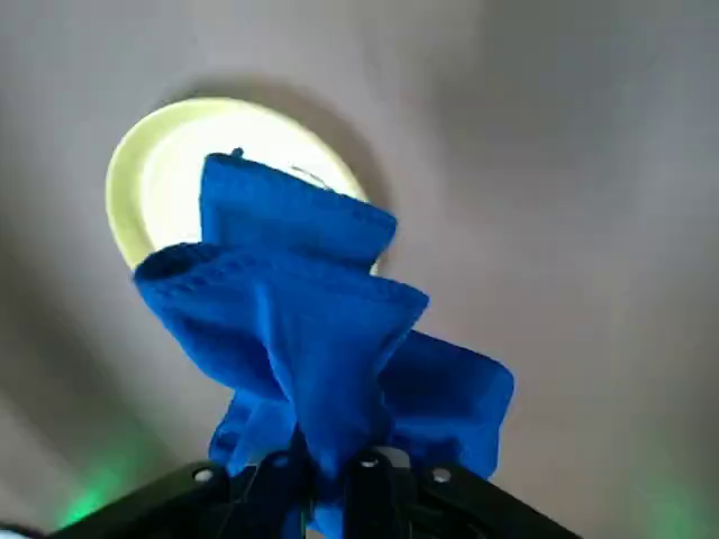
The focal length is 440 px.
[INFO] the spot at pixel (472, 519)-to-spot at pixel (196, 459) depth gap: 40.6 cm
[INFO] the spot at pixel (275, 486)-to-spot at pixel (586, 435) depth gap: 27.6 cm
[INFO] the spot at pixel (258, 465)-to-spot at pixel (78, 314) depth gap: 28.4 cm
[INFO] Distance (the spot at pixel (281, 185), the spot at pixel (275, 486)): 7.1 cm
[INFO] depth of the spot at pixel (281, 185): 11.0 cm
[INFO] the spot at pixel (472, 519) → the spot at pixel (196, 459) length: 48.7 cm
